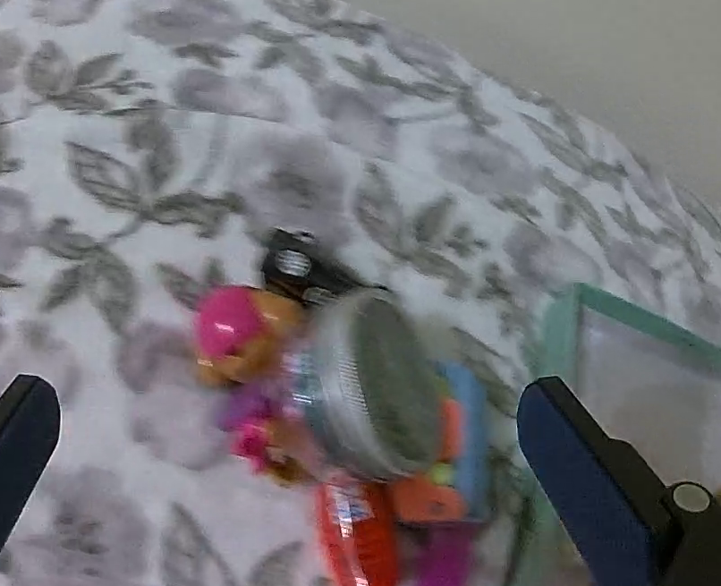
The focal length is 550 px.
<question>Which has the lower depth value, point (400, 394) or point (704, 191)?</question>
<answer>Point (400, 394)</answer>
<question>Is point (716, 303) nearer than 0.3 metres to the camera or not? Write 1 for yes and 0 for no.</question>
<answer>0</answer>
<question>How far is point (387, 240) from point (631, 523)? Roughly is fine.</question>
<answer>0.22 metres</answer>
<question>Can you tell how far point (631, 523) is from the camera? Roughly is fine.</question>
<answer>0.07 metres</answer>
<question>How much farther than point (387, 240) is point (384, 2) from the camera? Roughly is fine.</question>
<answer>0.10 metres</answer>
